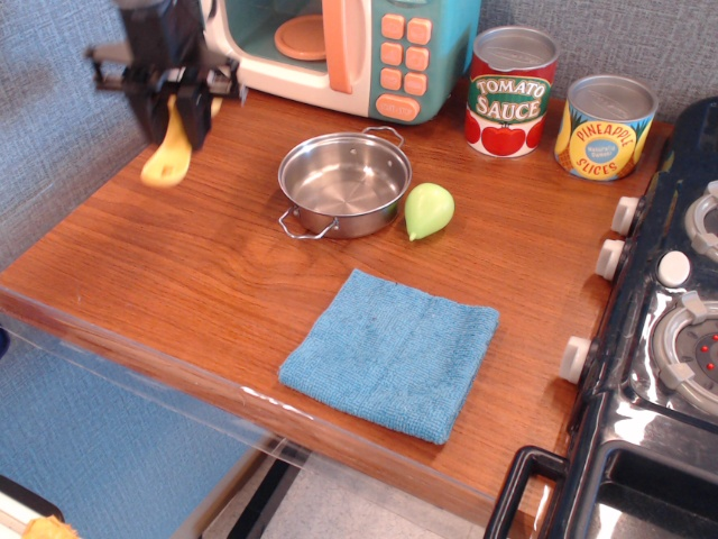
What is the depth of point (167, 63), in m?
0.42
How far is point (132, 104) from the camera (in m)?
0.45
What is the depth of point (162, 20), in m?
0.40
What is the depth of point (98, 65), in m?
0.44
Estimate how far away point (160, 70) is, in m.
0.42
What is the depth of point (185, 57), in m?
0.43
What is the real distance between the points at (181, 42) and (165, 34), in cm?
1.8
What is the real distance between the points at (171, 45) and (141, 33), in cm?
1.8
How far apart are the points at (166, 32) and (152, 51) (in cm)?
1.8
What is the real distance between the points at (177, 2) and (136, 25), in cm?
2.9
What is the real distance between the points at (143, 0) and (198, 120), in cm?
8.5
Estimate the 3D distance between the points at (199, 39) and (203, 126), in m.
0.06
